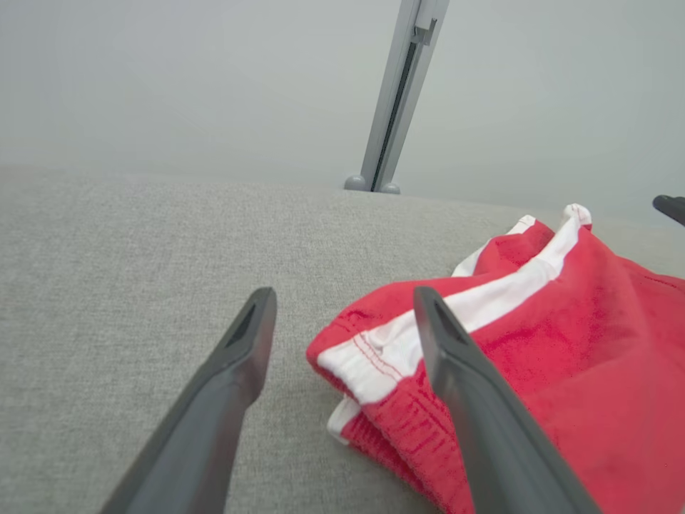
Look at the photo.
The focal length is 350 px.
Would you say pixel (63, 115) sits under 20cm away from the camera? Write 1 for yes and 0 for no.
0
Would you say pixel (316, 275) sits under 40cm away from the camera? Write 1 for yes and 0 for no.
1
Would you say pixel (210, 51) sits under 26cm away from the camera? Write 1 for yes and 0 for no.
0
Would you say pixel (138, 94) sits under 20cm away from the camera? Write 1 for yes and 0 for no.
0
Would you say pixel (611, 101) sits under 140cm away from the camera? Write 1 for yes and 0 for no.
1
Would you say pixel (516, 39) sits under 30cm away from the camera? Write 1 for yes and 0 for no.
0
